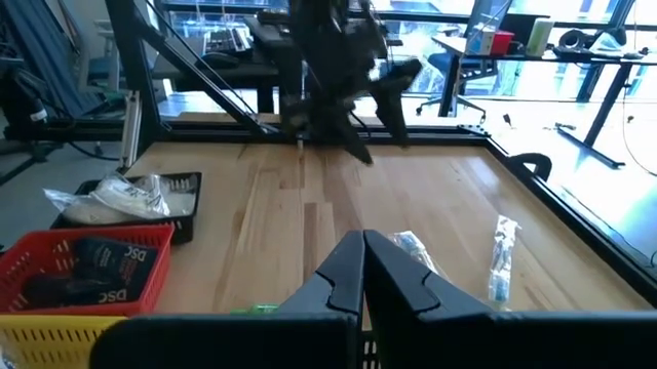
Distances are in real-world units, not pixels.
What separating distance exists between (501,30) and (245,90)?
6.795 feet

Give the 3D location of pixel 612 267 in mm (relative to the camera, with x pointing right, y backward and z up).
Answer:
(367, -436, -111)

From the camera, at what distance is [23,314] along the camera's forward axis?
0.883ft

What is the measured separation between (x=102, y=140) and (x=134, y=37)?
234mm

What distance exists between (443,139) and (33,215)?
205.5 centimetres

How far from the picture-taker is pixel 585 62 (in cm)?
226.9

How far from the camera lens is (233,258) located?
1.362 ft

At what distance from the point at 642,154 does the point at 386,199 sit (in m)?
3.319

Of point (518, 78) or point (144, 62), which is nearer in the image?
point (144, 62)

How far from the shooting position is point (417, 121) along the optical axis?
0.815 metres

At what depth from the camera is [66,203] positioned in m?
0.388

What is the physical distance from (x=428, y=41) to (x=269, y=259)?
349.8 centimetres

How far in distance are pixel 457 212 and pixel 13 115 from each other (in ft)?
2.782

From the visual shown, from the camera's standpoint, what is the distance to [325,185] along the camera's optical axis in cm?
57.4

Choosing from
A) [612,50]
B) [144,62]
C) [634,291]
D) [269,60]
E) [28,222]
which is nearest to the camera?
[634,291]

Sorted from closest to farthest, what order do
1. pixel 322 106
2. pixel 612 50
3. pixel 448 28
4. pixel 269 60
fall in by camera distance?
pixel 322 106 < pixel 269 60 < pixel 612 50 < pixel 448 28

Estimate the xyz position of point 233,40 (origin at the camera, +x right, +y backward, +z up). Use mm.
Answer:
(-367, -1184, 515)

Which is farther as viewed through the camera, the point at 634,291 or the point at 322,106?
the point at 634,291

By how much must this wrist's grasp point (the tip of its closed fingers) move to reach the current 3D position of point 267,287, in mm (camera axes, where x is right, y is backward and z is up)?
(-89, -270, -101)

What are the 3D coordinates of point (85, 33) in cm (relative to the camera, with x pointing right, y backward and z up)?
(-174.3, -228.2, 104.8)

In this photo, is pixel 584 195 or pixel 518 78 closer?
pixel 584 195

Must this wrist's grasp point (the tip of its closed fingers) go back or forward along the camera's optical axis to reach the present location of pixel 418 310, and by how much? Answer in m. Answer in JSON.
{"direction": "back", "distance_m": 0.051}

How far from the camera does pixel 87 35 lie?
2280mm

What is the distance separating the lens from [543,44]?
84.88 inches

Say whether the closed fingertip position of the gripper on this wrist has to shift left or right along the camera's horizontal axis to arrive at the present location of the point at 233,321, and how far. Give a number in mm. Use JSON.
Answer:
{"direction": "left", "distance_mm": 21}

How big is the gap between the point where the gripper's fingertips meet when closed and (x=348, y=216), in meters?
0.393

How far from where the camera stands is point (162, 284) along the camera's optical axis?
14.53 inches
